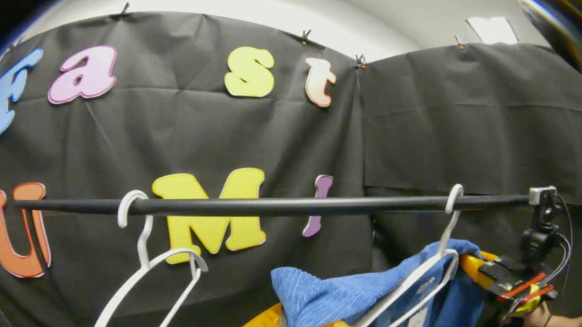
At what distance from the camera does pixel (283,237) appear? 71.4 centimetres from the camera.
How far does the camera sit from pixel (328,45)? Its depth is about 87.3 centimetres.
How far is pixel (328,45) located from pixel (278,312)? 104.9 centimetres
Pixel (263,121) is how far from the camera? Its depth is about 69.6 centimetres.
Tell me the distance between the camera and pixel (228,179). I'd say 61.7 centimetres.
Pixel (278,312) is how far from the camera? Maybe 10.0 centimetres.
Is pixel (382,229) more than 190 centimetres from where the picture was taken? No
Tell me the distance from the viewpoint to pixel (284,32). About 74.2 centimetres from the camera.
